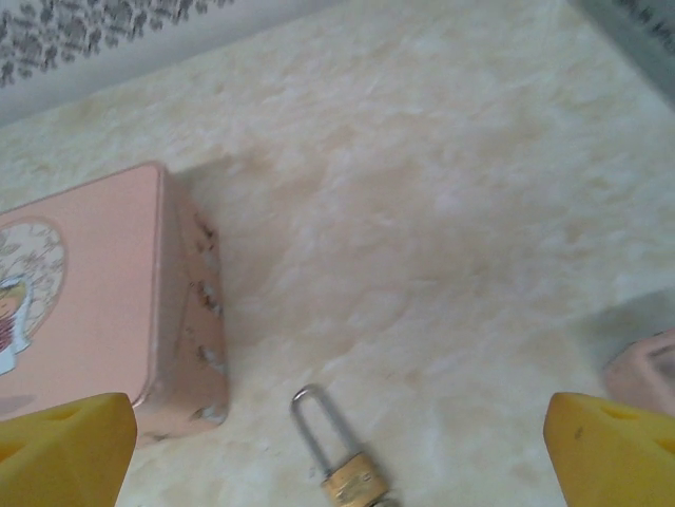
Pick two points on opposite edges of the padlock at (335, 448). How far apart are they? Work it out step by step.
Real size: about 2.8 cm
Edge pixels: (316, 462), (353, 437)
Size in pixels = sqrt((353 - 316)^2 + (462 - 437)^2) = 45 px
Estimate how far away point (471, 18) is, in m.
0.42
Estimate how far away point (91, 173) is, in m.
0.45
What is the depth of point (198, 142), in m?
0.43
